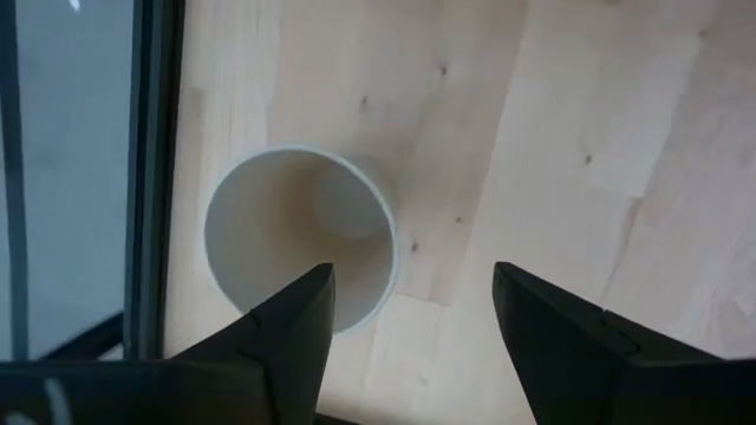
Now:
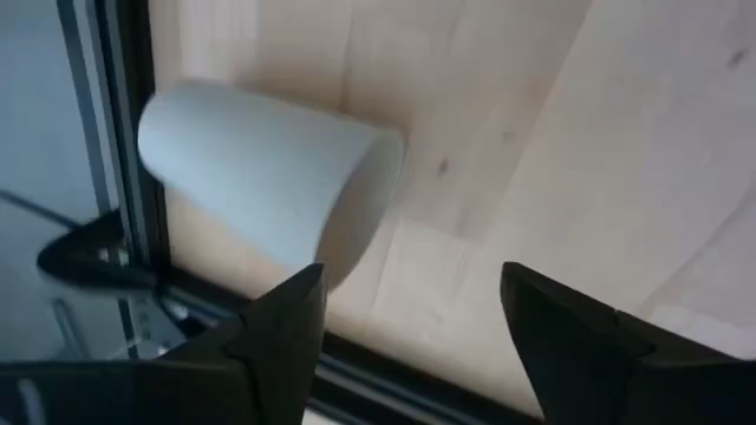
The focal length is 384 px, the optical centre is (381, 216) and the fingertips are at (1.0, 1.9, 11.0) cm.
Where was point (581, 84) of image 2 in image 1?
[502, 178]
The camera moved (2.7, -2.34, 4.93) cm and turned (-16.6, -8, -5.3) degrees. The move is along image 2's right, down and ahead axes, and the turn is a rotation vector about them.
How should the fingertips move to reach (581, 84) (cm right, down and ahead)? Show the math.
In image 1: (502, 178)
Lens distortion: small, but the shift is too small to rely on once the turn is undone
Depth by eye ≈ 15.7 cm
Right of the camera ≈ 8.3 cm
Down from the camera ≈ -5.5 cm
Offset = (right, down, depth) - fingertips = (8.3, -5.5, 15.7) - (1.0, 1.9, 11.0) = (7.3, -7.4, 4.7) cm
Would closing now pinch that exact spot? no
